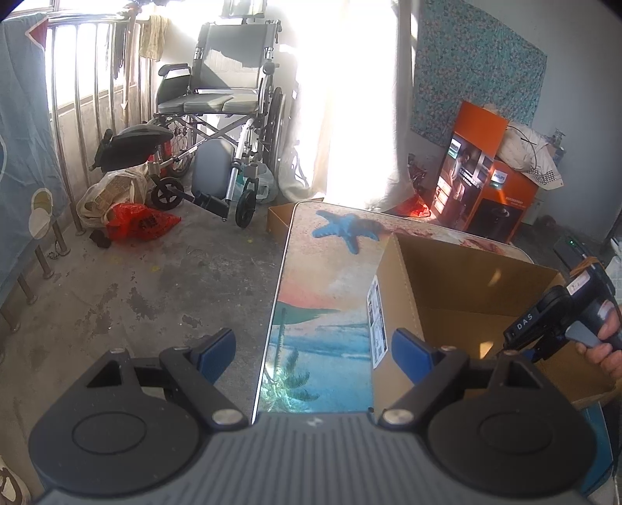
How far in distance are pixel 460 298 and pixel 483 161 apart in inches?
47.05

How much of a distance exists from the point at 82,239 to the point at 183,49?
1301 millimetres

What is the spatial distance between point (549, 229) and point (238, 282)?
2734 millimetres

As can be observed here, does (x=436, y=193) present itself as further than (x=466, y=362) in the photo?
Yes

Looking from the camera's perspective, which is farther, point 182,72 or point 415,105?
point 415,105

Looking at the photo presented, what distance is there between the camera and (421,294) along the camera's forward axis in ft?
1.260

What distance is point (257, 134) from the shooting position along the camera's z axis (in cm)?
121.7

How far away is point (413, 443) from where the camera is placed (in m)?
0.051

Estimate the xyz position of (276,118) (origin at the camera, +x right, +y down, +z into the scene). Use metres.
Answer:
(-0.179, -0.714, 1.274)

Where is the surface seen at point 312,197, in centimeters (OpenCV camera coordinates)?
(-0.7, -32.0, 134.6)

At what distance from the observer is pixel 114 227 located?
100.6 centimetres

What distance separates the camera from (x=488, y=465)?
40 millimetres

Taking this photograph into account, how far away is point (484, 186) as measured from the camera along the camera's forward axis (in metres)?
1.233

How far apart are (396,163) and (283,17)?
1135 mm

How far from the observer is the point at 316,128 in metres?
1.152

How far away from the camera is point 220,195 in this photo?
35.66 inches

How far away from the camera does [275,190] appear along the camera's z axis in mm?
1338

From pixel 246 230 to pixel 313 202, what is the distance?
756 millimetres

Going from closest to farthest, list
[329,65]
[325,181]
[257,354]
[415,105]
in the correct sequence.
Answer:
[257,354], [329,65], [325,181], [415,105]

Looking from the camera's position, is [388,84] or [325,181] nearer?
[388,84]

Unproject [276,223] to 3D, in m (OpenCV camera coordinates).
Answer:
(-0.158, -0.176, 1.206)

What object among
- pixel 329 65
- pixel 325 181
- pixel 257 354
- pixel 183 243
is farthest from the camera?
pixel 325 181

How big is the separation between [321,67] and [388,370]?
1160mm
